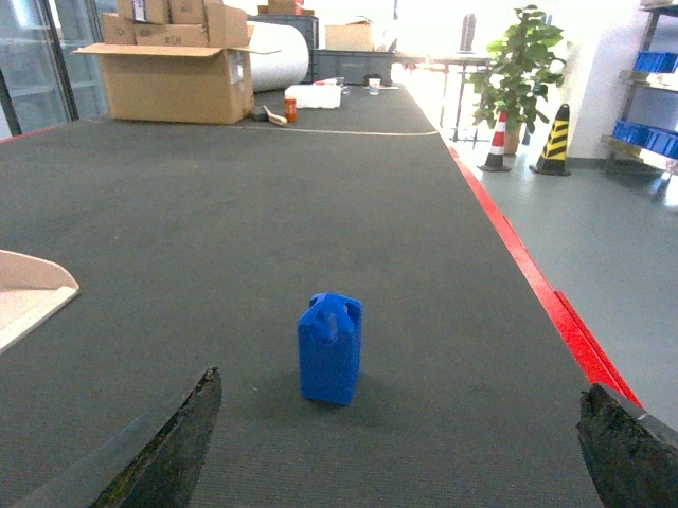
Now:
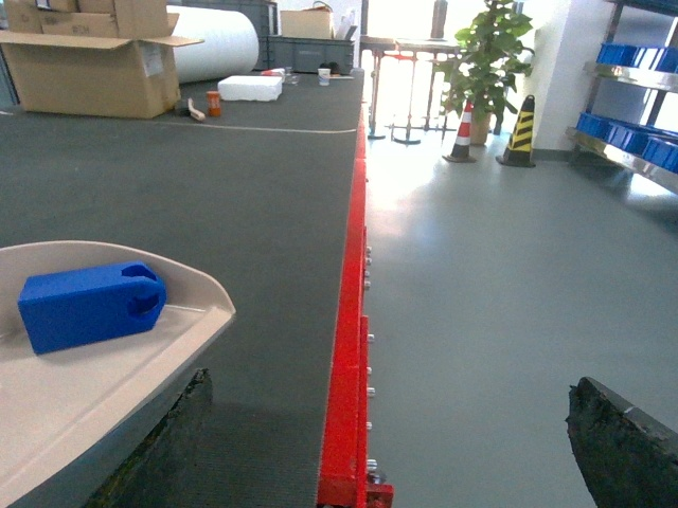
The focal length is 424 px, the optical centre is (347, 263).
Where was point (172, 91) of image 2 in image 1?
[248, 98]
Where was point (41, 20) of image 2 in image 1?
[136, 32]
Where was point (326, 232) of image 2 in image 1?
[468, 220]
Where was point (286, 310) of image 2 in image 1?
[479, 287]
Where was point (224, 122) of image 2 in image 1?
[303, 126]
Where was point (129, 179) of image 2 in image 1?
[249, 175]
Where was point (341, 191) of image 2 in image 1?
[458, 185]
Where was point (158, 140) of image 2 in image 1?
[254, 142]
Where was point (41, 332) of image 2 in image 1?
moved
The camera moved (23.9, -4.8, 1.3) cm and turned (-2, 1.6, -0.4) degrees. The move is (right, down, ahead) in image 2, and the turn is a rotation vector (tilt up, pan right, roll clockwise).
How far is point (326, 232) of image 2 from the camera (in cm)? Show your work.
Match in image 1: (468, 220)
Lens distortion: small
With the camera's turn undone = (468, 220) rotated by (2, -1.6, 0.4) degrees = (456, 206)
Disparity in x = 456 − 326 = 130 px
Pixels from centre = 456 − 347 = 109 px
Depth = (focal length × move right − pixels from centre × move ahead) ÷ disparity = (424 × 23.9 − 109 × 1.3) ÷ 130 = (10133.6 − 141.7) ÷ 130 = 9991.9 ÷ 130 = 76.9 cm
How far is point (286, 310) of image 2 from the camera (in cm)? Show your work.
Match in image 1: (479, 287)
Lens distortion: small
With the camera's turn undone = (479, 287) rotated by (2, -1.6, 0.4) degrees = (466, 273)
Disparity in x = 466 − 286 = 180 px
Pixels from centre = 466 − 347 = 119 px
Depth = (focal length × move right − pixels from centre × move ahead) ÷ disparity = (424 × 23.9 − 119 × 1.3) ÷ 180 = (10133.6 − 154.7) ÷ 180 = 9978.9 ÷ 180 = 55.4 cm
